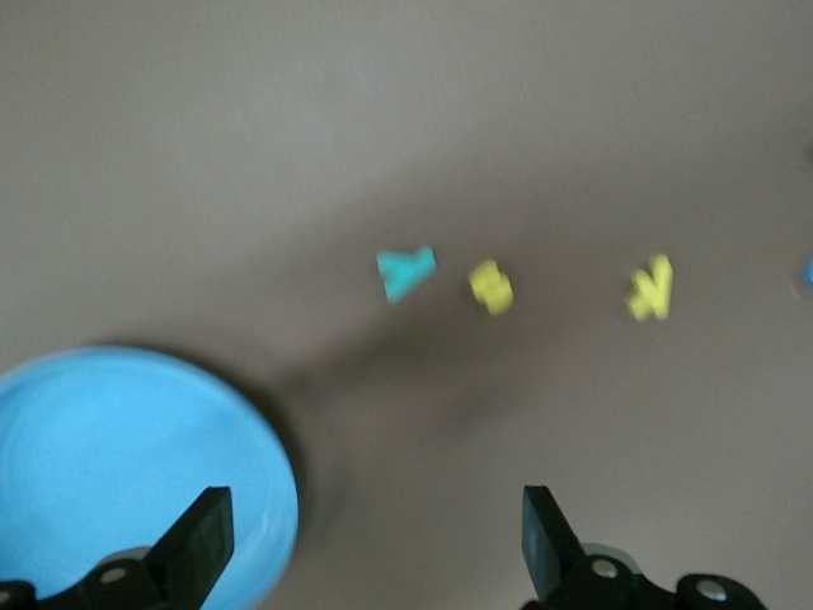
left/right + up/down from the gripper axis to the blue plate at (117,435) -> It's 6.5 inches left and 0.9 inches down.
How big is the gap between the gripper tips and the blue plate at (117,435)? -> The gap is 8.3 inches.
